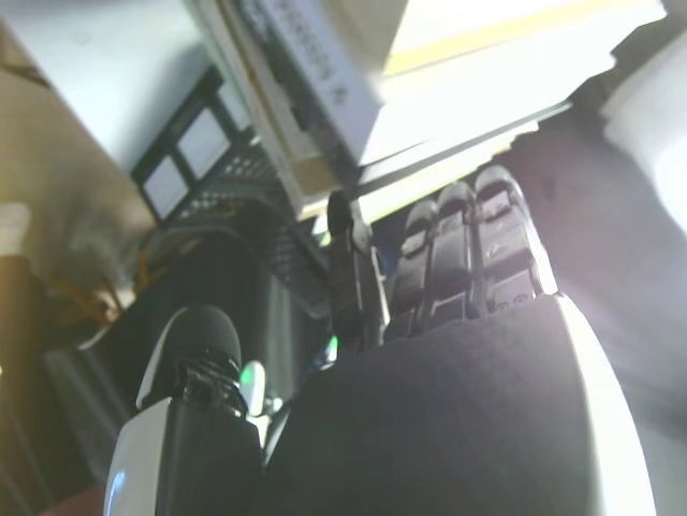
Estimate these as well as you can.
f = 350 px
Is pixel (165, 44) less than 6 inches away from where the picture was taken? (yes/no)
no

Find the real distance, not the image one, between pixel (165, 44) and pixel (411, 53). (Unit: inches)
14.4

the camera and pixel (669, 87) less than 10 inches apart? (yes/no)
no

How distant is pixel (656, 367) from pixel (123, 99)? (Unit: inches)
41.9

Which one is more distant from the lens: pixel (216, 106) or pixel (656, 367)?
pixel (656, 367)

